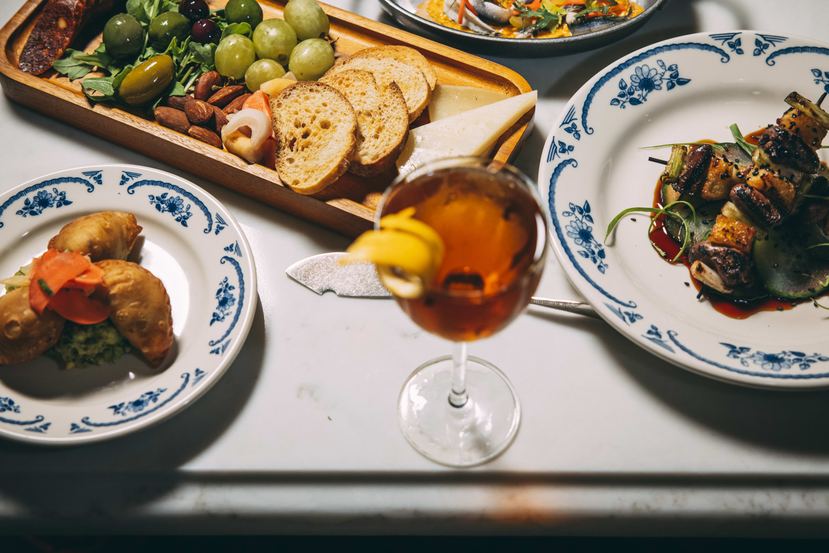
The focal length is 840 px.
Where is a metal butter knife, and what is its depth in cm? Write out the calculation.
Location: (372, 287)
Endpoints: (289, 270), (597, 314)
Size in pixels = sqrt((597 - 289)^2 + (314 - 270)^2) = 311 px
True size ≈ 17.4 cm
Distance = focal length * true size / size in pixels = 840 * 17.4 / 311 = 47.0 cm
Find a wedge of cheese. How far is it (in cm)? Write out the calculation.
Location: (464, 132)
Endpoints: (397, 161), (536, 101)
Size in pixels = sqrt((536 - 397)^2 + (161 - 101)^2) = 151 px
True size ≈ 8.9 cm
Distance = focal length * true size / size in pixels = 840 * 8.9 / 151 = 49.5 cm
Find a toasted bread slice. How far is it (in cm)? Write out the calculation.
Location: (313, 135)
Endpoints: (311, 193), (314, 82)
Size in pixels = sqrt((314 - 311)^2 + (193 - 82)^2) = 111 px
True size ≈ 6.5 cm
Distance = focal length * true size / size in pixels = 840 * 6.5 / 111 = 49.2 cm
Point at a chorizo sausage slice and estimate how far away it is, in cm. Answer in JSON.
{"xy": [91, 4], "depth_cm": 55.5}
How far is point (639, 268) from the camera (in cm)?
45.2
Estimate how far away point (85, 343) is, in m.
0.426
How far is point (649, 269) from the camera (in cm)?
45.2
